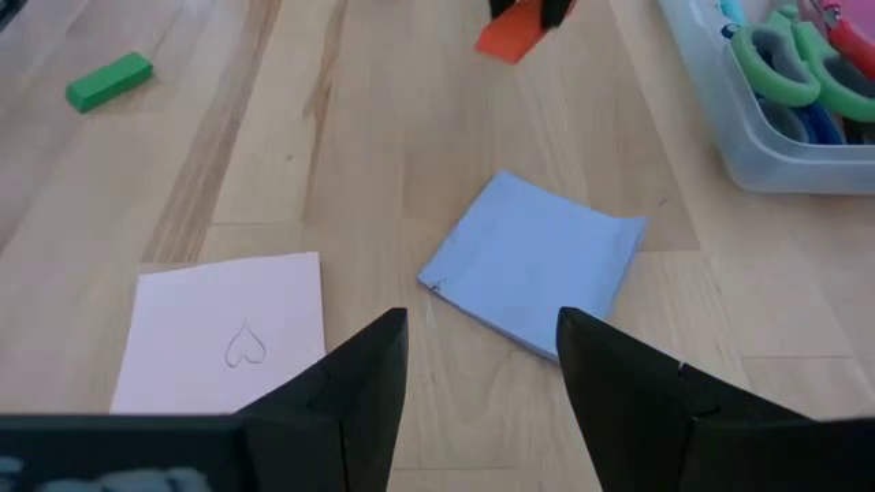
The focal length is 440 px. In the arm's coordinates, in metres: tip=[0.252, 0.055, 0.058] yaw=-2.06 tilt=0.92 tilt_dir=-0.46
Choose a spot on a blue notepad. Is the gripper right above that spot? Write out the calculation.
Blue notepad: at (532, 260)
Spot straight below the gripper: (473, 396)
Offset right in the picture ≈ 0.028 m
Offset up in the picture ≈ 0.058 m
Picture right, in the arm's axes = (cos(yaw), sin(yaw)) = (cos(-2.06), sin(-2.06)) = (-0.470, -0.883)
Picture up, in the arm's axes = (-sin(yaw), cos(yaw)) = (0.883, -0.470)
Move = offset right × picture right + offset up × picture up = 0.028 × (-0.470, -0.883) + 0.058 × (0.883, -0.470) = (0.038, -0.052) m
Goal = tip + move = (0.252, 0.055) + (0.038, -0.052) = (0.290, 0.003) m
Length of the move = √(0.038² + (-0.052)²) = 0.064 m
Lined up (within 0.02 m)? 0.064 ≥ 0.02, so no
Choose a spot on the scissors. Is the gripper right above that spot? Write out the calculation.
Scissors: at (779, 62)
Spot straight below the gripper: (473, 396)
Offset right in the picture ≈ 0.159 m
Offset up in the picture ≈ 0.155 m
Picture right, in the arm's axes = (cos(yaw), sin(yaw)) = (cos(-2.06), sin(-2.06)) = (-0.470, -0.883)
Picture up, in the arm's axes = (-sin(yaw), cos(yaw)) = (0.883, -0.470)
Move = offset right × picture right + offset up × picture up = 0.159 × (-0.470, -0.883) + 0.155 × (0.883, -0.470) = (0.062, -0.213) m
Goal = tip + move = (0.252, 0.055) + (0.062, -0.213) = (0.314, -0.158) m
Length of the move = √(0.062² + (-0.213)²) = 0.222 m
Lined up (within 0.02 m)? 0.222 ≥ 0.02, so no
